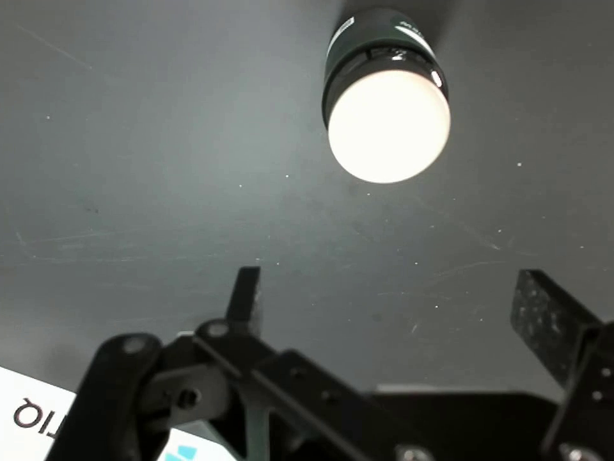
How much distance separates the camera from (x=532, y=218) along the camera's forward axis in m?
0.375

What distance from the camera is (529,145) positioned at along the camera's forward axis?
339 mm

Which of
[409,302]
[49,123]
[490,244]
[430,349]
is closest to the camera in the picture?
[49,123]

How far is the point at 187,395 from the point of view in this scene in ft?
0.369

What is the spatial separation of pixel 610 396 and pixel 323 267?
335 mm

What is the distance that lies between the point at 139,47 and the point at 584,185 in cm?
33.6

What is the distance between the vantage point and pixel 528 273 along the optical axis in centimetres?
15.7

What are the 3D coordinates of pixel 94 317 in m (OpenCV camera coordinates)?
(-0.215, 0.089, 0.474)

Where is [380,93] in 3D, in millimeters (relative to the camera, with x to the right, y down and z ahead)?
(32, -60, 206)

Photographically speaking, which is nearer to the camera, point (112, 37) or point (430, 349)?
point (112, 37)

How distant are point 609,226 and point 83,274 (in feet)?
1.503

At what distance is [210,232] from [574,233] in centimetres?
30.0

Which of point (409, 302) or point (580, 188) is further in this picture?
point (409, 302)

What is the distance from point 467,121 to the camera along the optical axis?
33.2 cm

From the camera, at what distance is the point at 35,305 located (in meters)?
0.470

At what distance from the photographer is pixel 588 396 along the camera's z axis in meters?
0.086

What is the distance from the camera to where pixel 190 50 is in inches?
12.38

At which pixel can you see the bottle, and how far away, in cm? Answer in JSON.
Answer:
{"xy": [389, 128], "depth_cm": 21.4}
